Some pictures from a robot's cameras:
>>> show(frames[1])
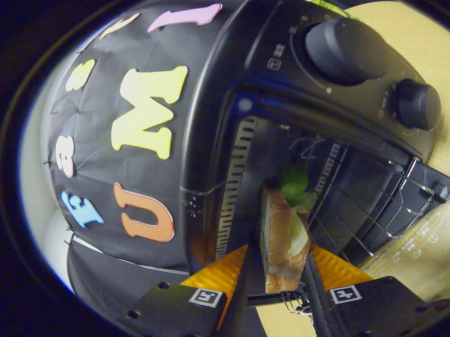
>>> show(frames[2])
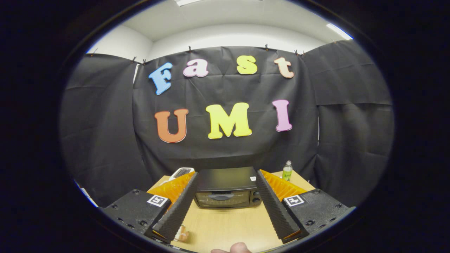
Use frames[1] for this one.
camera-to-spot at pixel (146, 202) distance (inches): 25.3
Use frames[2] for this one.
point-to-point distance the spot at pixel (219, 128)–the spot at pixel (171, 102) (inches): 18.8
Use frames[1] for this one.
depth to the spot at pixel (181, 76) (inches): 18.9
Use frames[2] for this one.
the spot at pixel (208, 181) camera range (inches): 19.2
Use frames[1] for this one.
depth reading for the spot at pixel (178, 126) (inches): 20.8
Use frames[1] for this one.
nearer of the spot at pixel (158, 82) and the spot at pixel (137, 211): spot at pixel (158, 82)
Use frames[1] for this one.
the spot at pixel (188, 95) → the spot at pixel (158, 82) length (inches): 5.9
